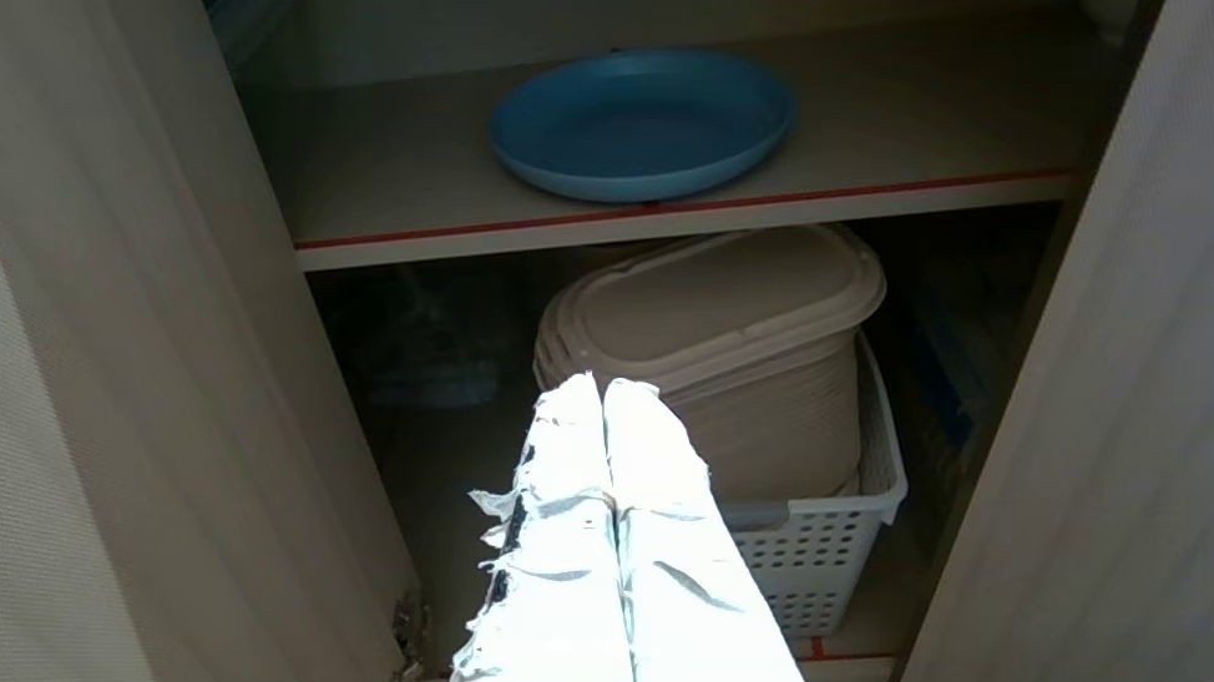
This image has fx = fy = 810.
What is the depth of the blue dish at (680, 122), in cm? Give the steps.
True size ~ 19.7 cm
Edge pixels: (492, 139), (795, 112)
Apparent size = sqrt((795 - 492)**2 + (139 - 112)**2) = 304 px
Distance = focal length * true size / apparent size = 810 * 19.7 / 304 = 52.5 cm
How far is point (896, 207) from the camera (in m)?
0.48
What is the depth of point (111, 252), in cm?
31.5
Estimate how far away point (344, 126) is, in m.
0.62
